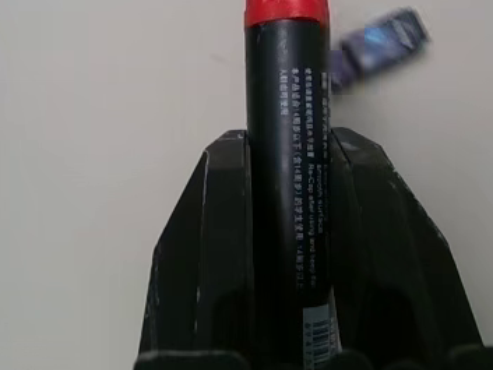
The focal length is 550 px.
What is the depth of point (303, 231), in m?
0.10
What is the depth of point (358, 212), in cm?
9.1
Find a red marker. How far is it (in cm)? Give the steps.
Position in the image: (288, 37)
Edge pixels: (247, 127), (328, 125)
Size in pixels = √((328 - 247)² + (127 - 125)²) = 81 px
True size ≈ 1.6 cm
Depth = focal length × true size / size in pixels = 550 × 1.6 / 81 = 10.9 cm
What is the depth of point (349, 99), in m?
0.20
